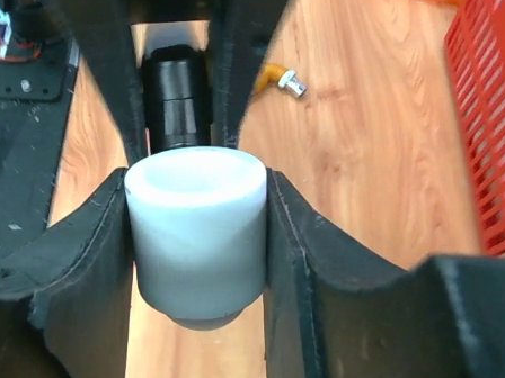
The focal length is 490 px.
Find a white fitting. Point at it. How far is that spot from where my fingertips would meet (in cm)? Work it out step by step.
Where the fingertips would meet: at (179, 185), depth ≈ 14.9 cm
White fitting: at (195, 188), depth ≈ 11.1 cm
Ahead = object depth - fingertip depth = 11.1 - 14.9 = -3.8 cm
Right of the fingertips ≈ 0.5 cm
Down from the fingertips ≈ -0.4 cm
Straight-line distance = sqrt(ahead^2 + right^2 + down^2) = sqrt((-3.8)^2 + 0.5^2 + (-0.4)^2) = 3.9 cm
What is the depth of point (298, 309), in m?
0.080
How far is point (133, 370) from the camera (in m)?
0.395
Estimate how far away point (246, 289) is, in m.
0.117
